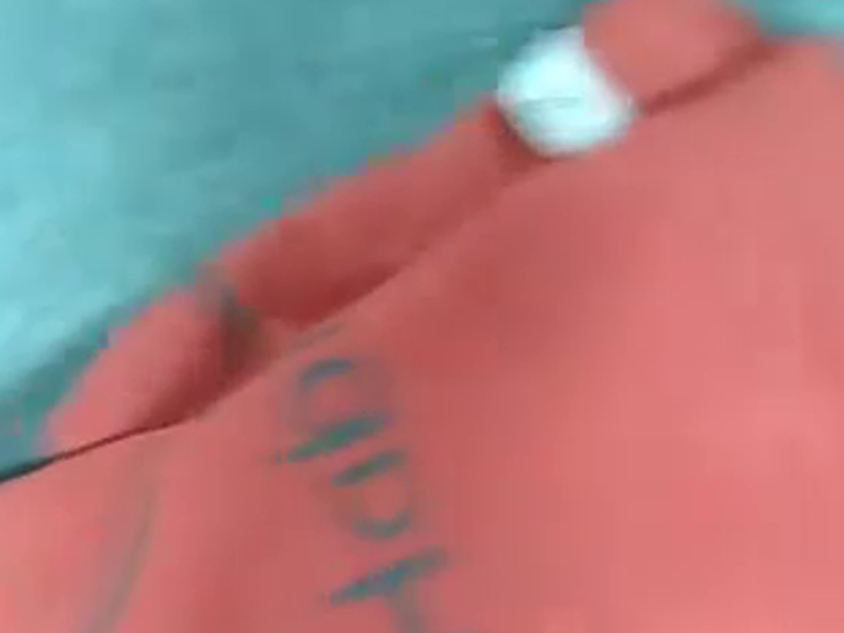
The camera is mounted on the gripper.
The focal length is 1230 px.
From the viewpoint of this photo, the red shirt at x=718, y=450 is 17.5 cm away.
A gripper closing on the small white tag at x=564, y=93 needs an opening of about 1.3 cm.
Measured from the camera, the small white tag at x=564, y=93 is 16.3 cm away.
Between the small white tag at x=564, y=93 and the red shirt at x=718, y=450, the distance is 5.4 cm.
